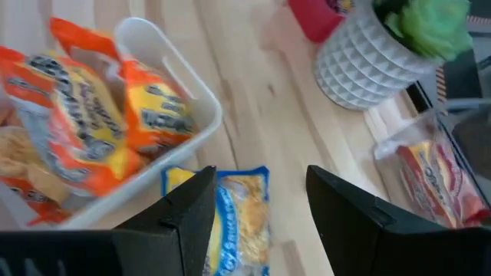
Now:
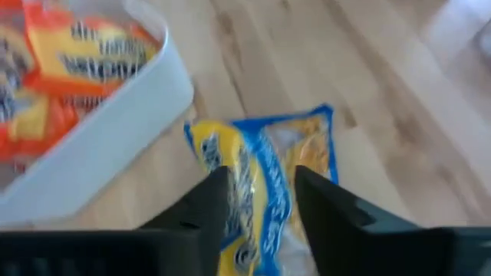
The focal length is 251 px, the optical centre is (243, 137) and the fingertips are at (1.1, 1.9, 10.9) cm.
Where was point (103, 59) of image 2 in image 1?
[162, 115]
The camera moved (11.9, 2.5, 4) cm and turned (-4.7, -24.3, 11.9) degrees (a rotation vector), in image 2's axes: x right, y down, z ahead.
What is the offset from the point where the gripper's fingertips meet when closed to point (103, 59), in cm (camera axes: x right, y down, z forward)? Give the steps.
Same point in image 1: (162, 115)
Lens distortion: small
Without the rotation = (162, 115) rotated by (4.7, 24.3, -11.9) degrees = (266, 101)
Disparity in x = 266 - 103 = 163 px
Pixels from centre = 266 - 243 = 23 px
Depth = (focal length * move right - pixels from centre * move ahead) / disparity = (251 * 11.9 - 23 * 4) / 163 = (2986.9 - 92) / 163 = 2894.9 / 163 = 17.8 cm
Right of the camera = (x - centre x) * depth / focal length = (103 - 243) * 17.8 / 251 = -9.9 cm
Down from the camera = (y - centre y) * depth / focal length = (59 - 137) * 17.8 / 251 = -5.5 cm
Offset = (right, down, depth) - fingertips = (-9.9, -5.5, 17.8) - (1.1, 1.9, 10.9) = (-11.0, -7.4, 6.9) cm
Is that point where the fingertips would close? no
